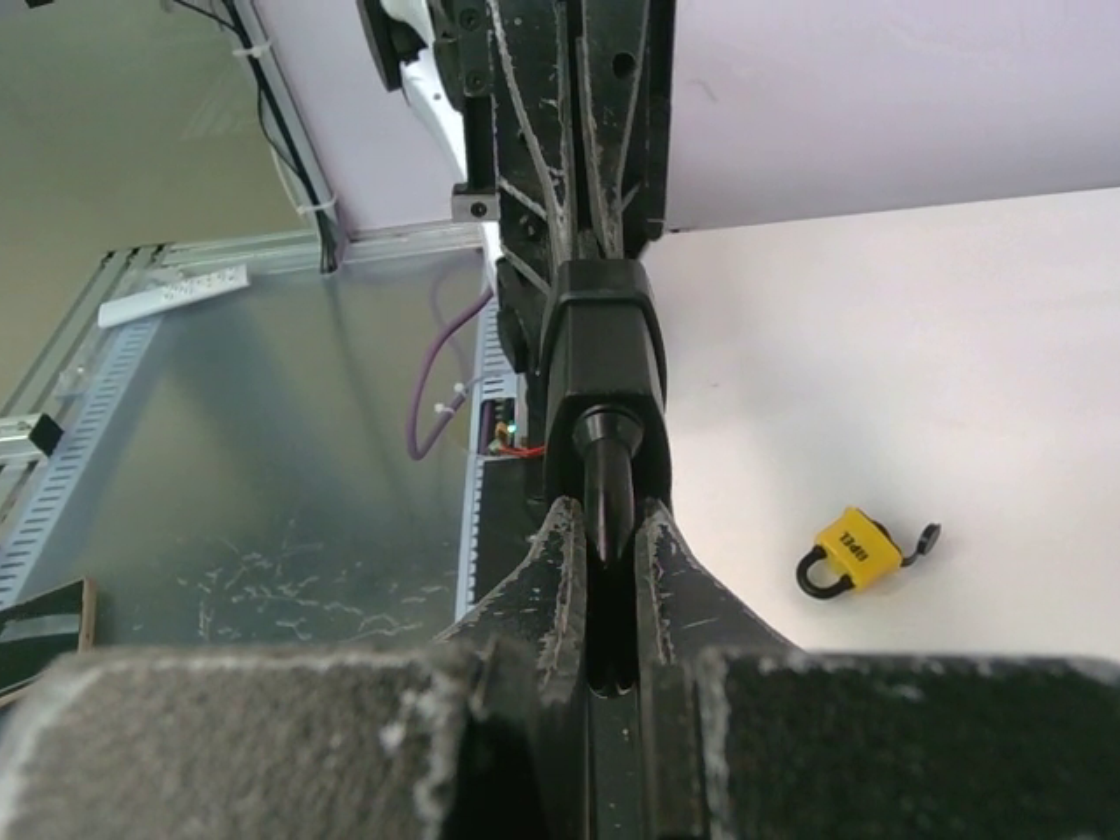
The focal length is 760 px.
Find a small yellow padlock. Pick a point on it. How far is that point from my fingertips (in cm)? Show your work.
Where the fingertips would meet: at (613, 512), depth ≈ 14.9 cm
Small yellow padlock: at (854, 546), depth ≈ 49.0 cm
Forward = object depth - fingertip depth = 49.0 - 14.9 = 34.1 cm
Right of the fingertips ≈ 15.5 cm
Down from the fingertips ≈ 6.4 cm
Straight-line distance = √(forward² + right² + down²) = √(34.1² + 15.5² + 6.4²) = 38.0 cm
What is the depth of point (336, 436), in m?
0.634
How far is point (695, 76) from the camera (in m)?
0.745
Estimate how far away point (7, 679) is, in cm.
49.2
